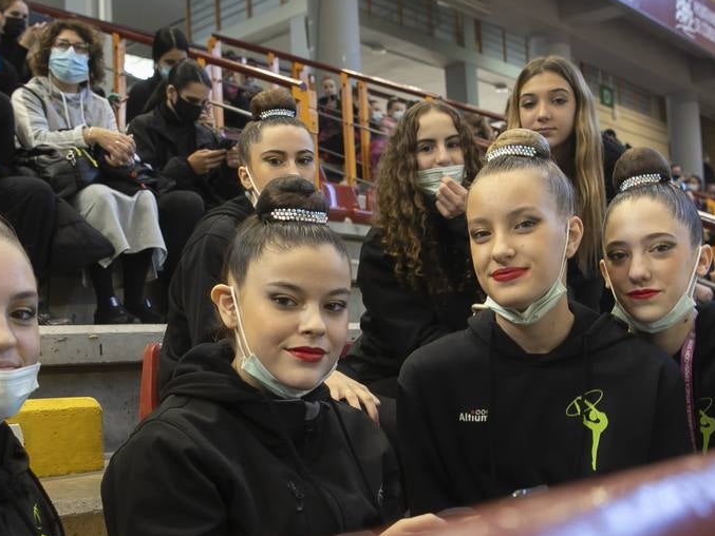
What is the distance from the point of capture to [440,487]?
1836mm

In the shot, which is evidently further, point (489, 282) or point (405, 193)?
point (405, 193)

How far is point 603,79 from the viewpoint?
18.3 m

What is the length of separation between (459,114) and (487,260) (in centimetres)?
80

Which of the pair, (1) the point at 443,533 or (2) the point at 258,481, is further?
(2) the point at 258,481

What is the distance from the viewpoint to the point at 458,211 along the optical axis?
94.2 inches

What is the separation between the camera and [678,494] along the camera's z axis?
1.34 ft

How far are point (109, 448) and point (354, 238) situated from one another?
8.42 ft

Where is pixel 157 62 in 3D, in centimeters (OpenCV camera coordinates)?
(-103, -105, 465)

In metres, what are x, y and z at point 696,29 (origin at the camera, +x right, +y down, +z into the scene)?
(5.33, -3.73, 14.71)

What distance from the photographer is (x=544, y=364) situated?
1.87m

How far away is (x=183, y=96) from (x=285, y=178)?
254cm

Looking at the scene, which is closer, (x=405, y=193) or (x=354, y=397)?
(x=354, y=397)

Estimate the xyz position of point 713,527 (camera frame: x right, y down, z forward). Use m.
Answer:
(0.16, 0.12, 0.41)

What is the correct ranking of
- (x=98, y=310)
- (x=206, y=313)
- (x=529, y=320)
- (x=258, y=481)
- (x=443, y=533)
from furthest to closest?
1. (x=98, y=310)
2. (x=206, y=313)
3. (x=529, y=320)
4. (x=258, y=481)
5. (x=443, y=533)

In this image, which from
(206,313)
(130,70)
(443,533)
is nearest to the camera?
(443,533)

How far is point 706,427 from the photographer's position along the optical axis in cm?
205

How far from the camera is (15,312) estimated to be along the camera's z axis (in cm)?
150

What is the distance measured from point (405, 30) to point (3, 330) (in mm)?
13593

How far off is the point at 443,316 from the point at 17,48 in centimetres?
347

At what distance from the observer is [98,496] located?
213 cm

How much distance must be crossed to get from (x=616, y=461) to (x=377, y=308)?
89 centimetres

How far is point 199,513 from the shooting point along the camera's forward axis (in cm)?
136
